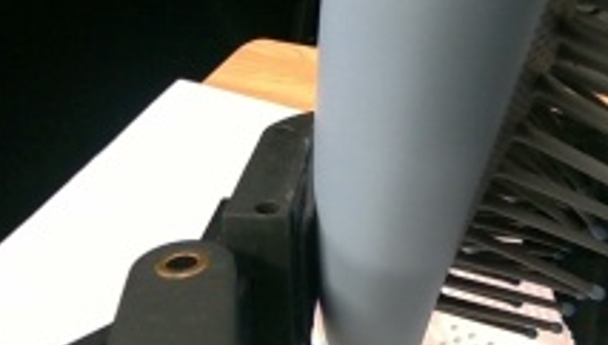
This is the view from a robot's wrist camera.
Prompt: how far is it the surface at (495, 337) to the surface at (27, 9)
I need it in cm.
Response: approx 112.8 cm

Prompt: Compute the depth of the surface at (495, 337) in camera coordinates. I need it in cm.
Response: That's 31.8 cm.

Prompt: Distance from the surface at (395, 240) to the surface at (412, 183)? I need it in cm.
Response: About 0.9 cm apart.

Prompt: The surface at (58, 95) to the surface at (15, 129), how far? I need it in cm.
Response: I get 10.2 cm.

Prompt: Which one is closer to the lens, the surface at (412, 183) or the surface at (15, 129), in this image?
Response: Should be the surface at (412, 183).

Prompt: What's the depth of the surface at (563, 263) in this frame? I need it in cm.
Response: I'd say 8.3 cm.

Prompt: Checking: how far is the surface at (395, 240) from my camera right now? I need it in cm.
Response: The surface at (395, 240) sits about 7.0 cm away.

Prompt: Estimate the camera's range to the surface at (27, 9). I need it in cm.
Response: Approximately 119.1 cm.

